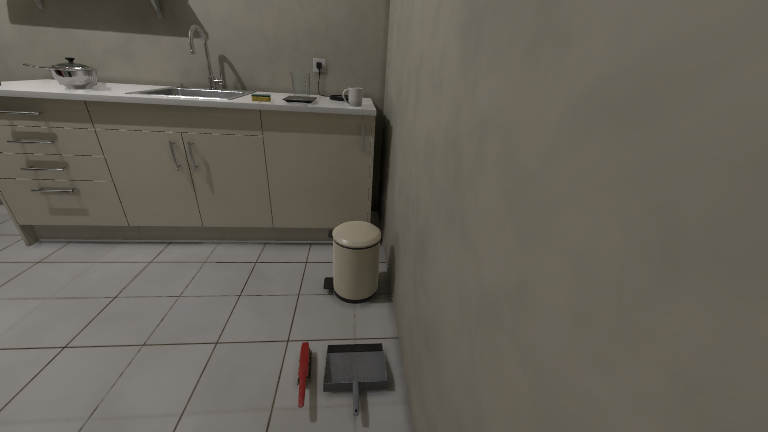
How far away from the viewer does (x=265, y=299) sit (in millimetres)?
1571

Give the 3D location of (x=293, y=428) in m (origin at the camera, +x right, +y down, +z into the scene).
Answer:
(-0.310, 0.727, 1.031)

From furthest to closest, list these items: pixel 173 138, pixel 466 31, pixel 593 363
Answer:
pixel 173 138, pixel 466 31, pixel 593 363

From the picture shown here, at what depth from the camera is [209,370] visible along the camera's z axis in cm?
120.0

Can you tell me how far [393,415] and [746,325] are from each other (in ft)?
3.746

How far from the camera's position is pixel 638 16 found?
24.4cm

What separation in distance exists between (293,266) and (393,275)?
0.650 metres

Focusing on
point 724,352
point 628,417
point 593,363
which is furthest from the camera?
point 593,363

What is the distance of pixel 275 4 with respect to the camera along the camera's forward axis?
188.8cm

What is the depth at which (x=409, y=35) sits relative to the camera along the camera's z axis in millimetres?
1243

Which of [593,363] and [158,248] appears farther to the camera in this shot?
[158,248]

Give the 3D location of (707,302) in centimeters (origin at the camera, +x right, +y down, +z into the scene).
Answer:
(20.8, 5.6, 19.4)

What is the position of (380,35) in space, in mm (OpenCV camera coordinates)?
(-23, -1207, 2015)

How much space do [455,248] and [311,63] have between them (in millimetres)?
1896

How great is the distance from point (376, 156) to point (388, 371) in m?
1.595

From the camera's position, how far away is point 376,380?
1204 mm

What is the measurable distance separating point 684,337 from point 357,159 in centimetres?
167.6

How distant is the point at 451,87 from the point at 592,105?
0.459 meters

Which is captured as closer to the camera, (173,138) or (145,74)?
(173,138)

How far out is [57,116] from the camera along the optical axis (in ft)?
5.070

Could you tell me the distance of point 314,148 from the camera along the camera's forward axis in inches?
68.36

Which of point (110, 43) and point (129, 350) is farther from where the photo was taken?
point (110, 43)

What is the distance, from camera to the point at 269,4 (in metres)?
1.886
